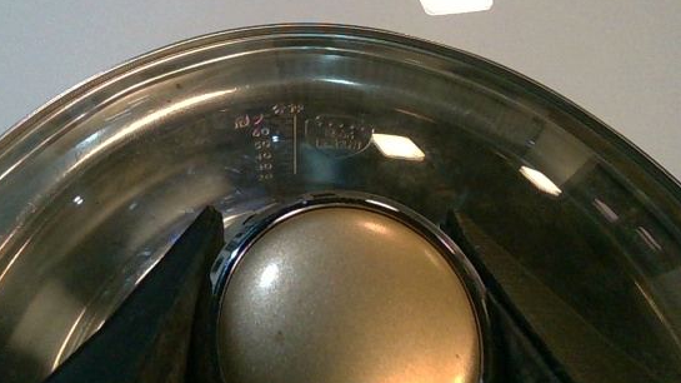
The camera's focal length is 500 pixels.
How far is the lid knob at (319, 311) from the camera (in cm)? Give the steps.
True size ≈ 3.9 cm
Edges: (219, 311), (476, 311)
Size in the image = 476 - 219 = 257 px
Distance from the camera = focal length * true size / size in the image = 500 * 3.9 / 257 = 7.6 cm
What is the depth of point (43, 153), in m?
0.165
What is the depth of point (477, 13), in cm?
41.8
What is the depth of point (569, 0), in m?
0.426
